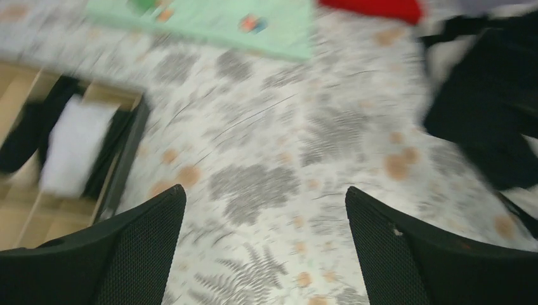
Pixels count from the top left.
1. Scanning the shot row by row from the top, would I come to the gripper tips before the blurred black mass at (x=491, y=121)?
No.
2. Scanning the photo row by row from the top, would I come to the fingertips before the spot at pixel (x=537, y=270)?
Yes.
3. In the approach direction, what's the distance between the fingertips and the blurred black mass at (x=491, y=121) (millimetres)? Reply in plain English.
Roughly 97 mm ahead of the tips.
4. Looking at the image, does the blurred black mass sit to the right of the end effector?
Yes
